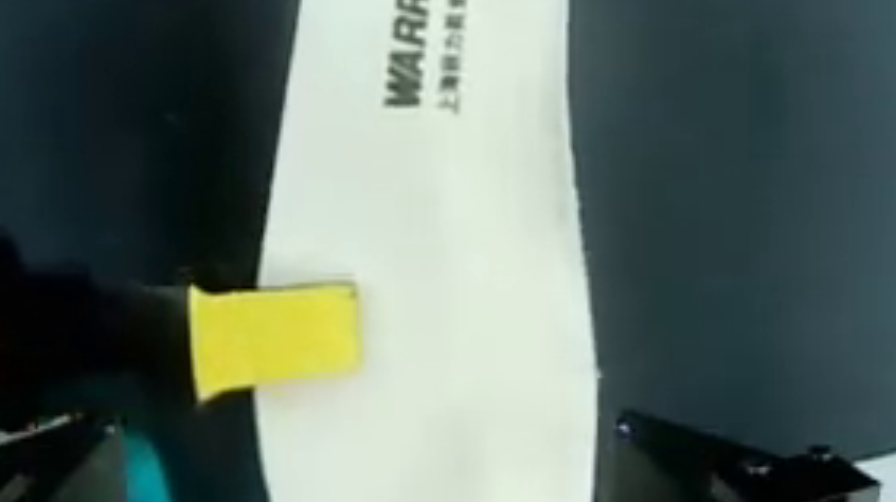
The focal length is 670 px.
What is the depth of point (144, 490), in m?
0.336
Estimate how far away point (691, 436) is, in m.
0.087
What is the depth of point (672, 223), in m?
0.291
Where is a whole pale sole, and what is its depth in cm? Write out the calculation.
Location: (427, 239)
Edge pixels: (265, 239), (583, 239)
Size in the image = 583 - 265 = 318 px
Actual size ≈ 7.6 cm
Depth = focal length × actual size / size in the image = 670 × 7.6 / 318 = 16.0 cm
